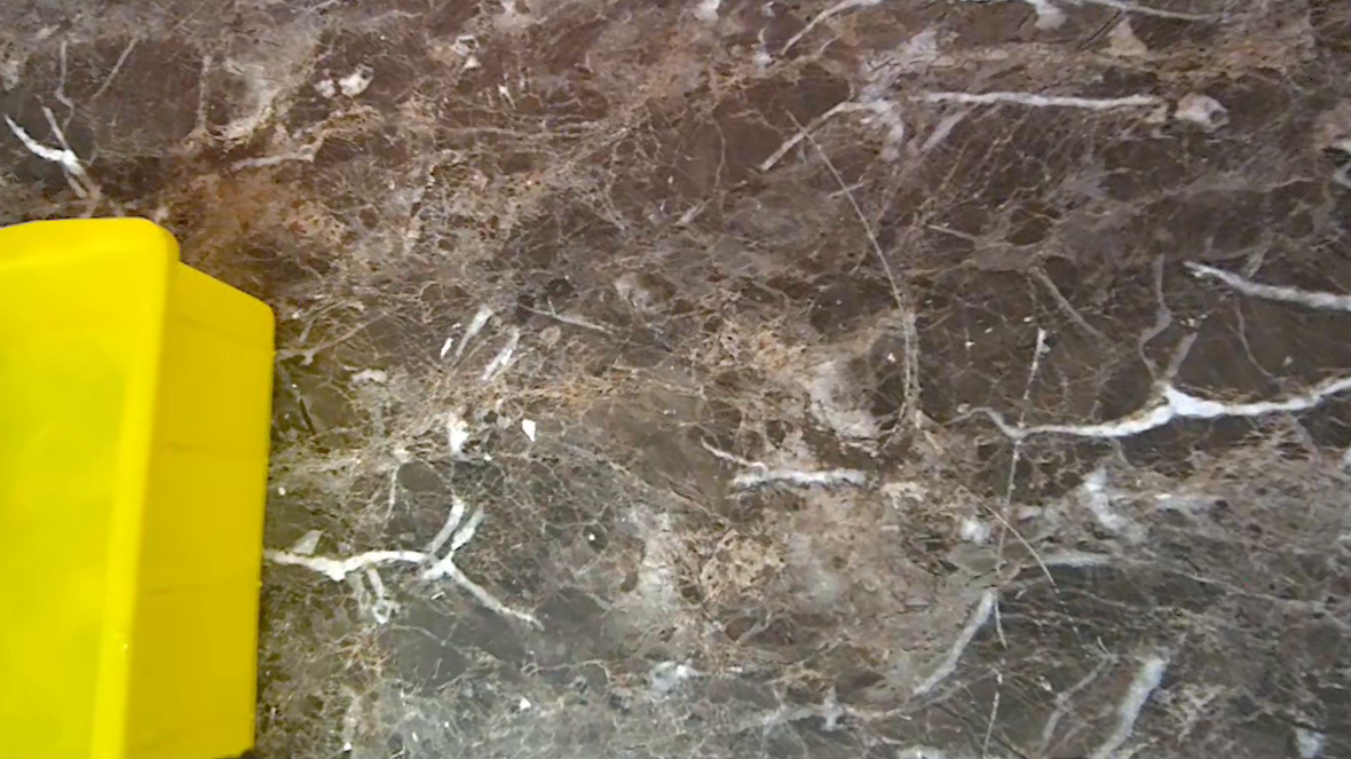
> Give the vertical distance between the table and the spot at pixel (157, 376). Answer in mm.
approx. 73mm
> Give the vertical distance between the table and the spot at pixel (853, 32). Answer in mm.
approx. 0mm
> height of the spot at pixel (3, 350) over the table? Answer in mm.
approx. 17mm
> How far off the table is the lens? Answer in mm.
approx. 287mm
